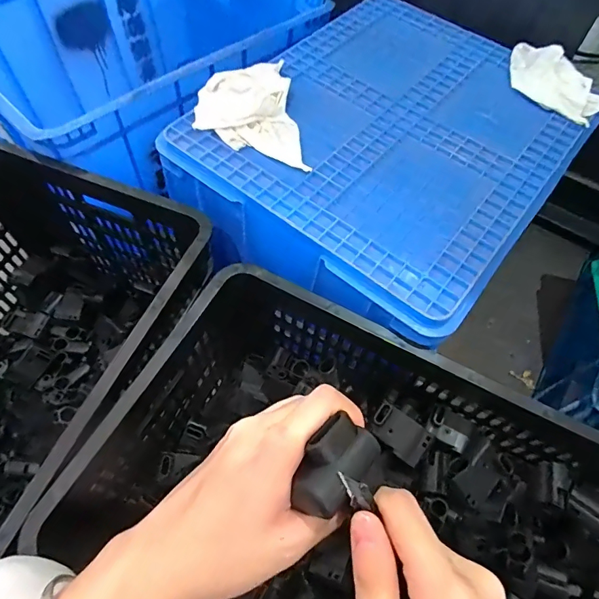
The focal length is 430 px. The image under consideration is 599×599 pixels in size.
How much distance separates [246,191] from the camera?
20.91 inches

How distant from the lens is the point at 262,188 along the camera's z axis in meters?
0.535

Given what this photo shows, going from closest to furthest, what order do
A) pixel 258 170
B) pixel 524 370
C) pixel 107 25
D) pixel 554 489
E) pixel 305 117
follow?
pixel 554 489, pixel 258 170, pixel 305 117, pixel 524 370, pixel 107 25

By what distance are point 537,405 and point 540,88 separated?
19.06 inches

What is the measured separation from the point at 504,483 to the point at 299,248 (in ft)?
1.177

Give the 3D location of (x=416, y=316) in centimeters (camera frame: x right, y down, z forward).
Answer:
(12.7, 1.9, 46.7)

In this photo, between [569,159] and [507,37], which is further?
[507,37]

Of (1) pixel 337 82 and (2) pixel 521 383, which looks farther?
(2) pixel 521 383

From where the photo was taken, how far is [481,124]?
0.620 meters

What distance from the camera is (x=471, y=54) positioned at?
0.697m

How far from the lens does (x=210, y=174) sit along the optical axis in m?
0.544

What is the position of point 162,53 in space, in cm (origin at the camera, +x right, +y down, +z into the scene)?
(-32.9, -59.2, 103.6)

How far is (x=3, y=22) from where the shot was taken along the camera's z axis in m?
0.785

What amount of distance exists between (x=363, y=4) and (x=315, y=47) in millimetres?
150

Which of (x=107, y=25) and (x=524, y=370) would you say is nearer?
(x=524, y=370)

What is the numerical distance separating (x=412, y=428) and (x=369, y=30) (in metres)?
0.630

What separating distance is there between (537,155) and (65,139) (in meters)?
0.640

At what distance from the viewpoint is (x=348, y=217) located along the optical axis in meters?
0.527

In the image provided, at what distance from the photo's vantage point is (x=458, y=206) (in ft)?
1.785

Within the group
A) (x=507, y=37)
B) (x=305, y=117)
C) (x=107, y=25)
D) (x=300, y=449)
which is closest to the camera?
(x=300, y=449)

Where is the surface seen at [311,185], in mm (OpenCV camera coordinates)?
(15, -145, 546)

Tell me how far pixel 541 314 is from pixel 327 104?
60.4 centimetres

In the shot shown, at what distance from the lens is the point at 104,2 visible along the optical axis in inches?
34.76
